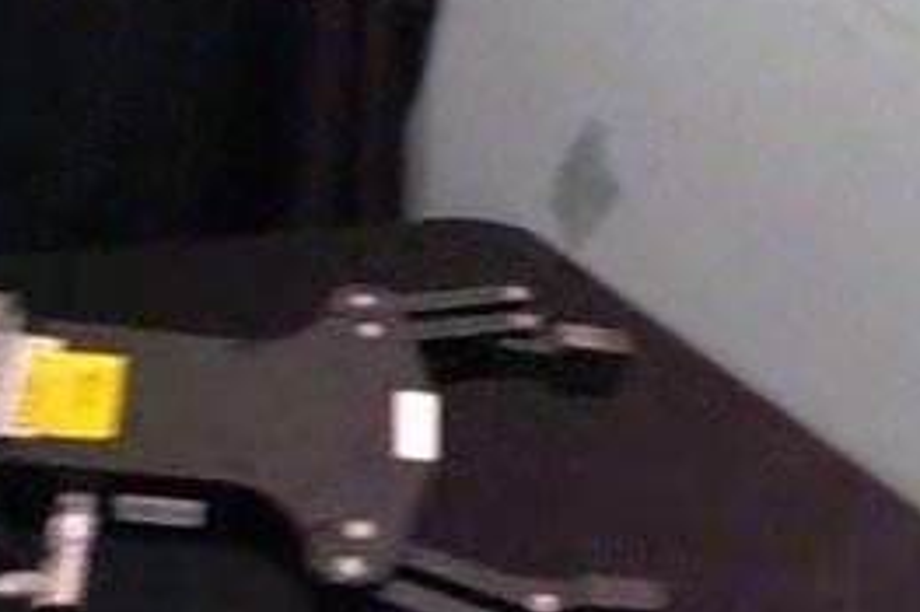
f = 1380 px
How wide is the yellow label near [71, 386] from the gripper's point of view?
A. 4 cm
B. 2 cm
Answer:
B
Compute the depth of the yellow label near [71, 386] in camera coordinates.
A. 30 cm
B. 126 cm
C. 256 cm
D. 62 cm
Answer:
A
